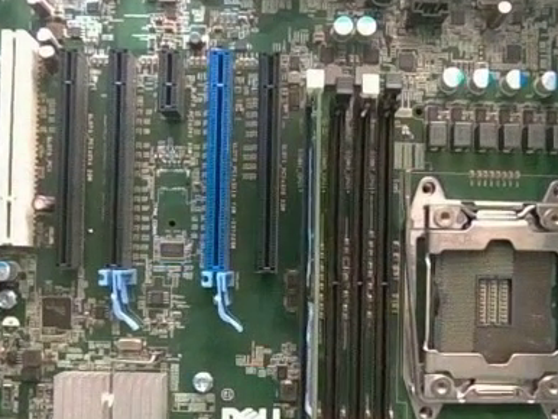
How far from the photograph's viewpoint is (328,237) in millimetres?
238

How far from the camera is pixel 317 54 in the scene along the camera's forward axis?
0.248 meters

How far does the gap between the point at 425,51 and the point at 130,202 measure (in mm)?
141

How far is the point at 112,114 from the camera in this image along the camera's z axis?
0.237 m

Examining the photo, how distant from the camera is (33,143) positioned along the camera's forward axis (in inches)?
9.51

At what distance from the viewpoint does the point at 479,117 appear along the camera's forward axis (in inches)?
9.63

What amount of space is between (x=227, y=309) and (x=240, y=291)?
0.46 inches

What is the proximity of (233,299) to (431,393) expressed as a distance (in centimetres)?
9.1

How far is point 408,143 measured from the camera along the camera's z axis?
0.801 ft

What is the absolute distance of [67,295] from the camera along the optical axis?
0.239 meters

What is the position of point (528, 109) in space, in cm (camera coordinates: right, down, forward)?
(10.7, -4.3, 24.5)

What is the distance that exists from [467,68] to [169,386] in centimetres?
18.5

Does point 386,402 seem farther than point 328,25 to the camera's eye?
No

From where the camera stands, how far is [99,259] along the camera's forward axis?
24.0 centimetres

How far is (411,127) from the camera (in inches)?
9.63

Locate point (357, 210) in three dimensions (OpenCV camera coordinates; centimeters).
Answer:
(3.3, 0.1, 23.9)

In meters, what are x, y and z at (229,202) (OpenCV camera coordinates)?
(-0.021, -0.002, 0.240)

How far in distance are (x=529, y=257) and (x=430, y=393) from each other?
0.071 meters

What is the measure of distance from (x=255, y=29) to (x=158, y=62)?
0.044 meters
